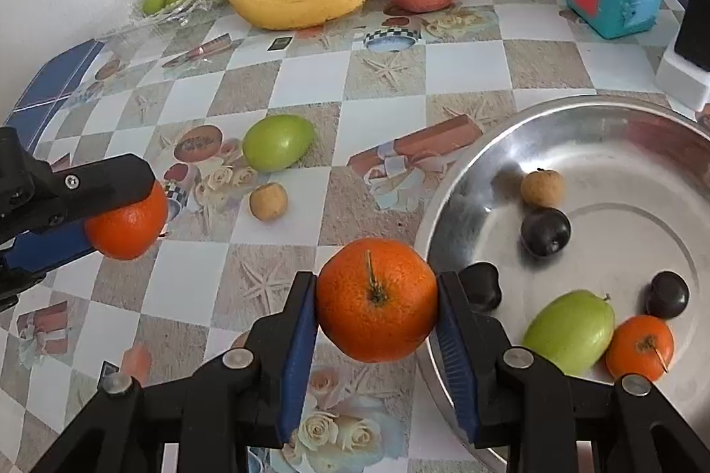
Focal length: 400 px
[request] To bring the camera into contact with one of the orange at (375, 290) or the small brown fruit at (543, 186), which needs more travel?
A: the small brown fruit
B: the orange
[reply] A: the small brown fruit
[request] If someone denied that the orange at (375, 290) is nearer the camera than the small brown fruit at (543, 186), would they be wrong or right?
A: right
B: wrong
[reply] B: wrong
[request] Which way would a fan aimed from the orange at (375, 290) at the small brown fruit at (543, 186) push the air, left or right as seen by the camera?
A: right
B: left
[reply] A: right
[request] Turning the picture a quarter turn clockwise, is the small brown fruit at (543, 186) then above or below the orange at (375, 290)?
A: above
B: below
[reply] B: below
